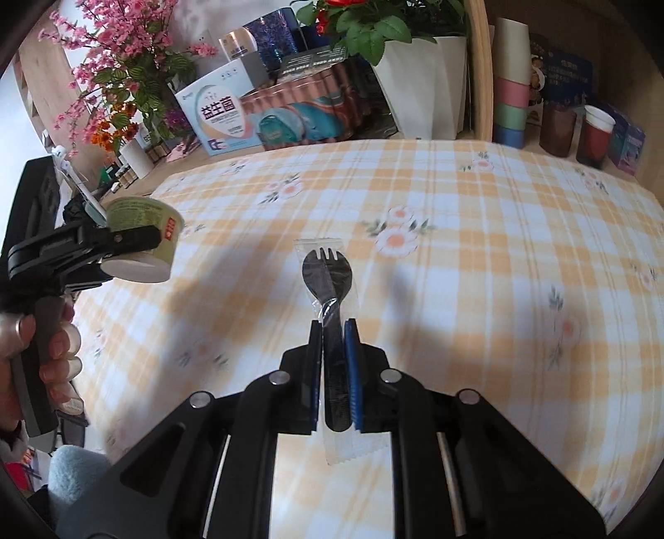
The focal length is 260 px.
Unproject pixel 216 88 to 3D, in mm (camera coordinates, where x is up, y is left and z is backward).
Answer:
(422, 276, -450)

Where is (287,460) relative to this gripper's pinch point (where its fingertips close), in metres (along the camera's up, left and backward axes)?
(-0.099, 0.032, -0.009)

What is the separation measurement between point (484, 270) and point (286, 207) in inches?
9.23

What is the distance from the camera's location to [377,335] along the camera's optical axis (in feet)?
0.599

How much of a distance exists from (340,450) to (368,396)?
0.055 meters

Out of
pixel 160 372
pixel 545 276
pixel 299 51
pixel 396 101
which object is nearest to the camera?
pixel 545 276

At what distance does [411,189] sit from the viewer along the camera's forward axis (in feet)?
0.893

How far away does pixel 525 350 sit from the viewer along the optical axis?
0.456 feet

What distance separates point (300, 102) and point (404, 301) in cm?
36.9

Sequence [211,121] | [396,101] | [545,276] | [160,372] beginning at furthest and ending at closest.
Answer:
[211,121] > [396,101] > [160,372] > [545,276]

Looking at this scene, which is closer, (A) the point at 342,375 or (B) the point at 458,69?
(A) the point at 342,375

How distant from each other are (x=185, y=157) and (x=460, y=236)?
0.951m

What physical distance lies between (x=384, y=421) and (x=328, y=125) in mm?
436

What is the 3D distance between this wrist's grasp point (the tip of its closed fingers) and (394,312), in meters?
0.076

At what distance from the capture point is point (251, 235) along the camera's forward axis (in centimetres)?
29.5

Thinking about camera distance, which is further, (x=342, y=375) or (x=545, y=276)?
(x=545, y=276)

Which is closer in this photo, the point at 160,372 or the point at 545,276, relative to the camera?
the point at 545,276

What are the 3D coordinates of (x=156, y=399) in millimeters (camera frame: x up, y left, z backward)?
(-135, 178, -187)

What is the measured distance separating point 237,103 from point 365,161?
0.385 metres

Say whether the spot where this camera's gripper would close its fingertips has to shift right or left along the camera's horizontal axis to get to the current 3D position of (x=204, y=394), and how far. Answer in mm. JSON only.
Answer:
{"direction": "left", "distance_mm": 42}

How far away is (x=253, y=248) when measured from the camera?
11.05 inches

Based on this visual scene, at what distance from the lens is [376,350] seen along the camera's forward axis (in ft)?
0.315

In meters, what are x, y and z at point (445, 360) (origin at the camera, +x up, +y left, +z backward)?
(-0.065, -0.079, -0.156)

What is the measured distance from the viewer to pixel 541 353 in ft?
0.435

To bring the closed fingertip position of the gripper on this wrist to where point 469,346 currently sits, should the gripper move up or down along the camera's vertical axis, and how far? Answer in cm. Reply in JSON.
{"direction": "down", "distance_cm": 2.1}

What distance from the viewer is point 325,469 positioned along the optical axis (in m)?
0.129

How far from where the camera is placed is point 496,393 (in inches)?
5.11
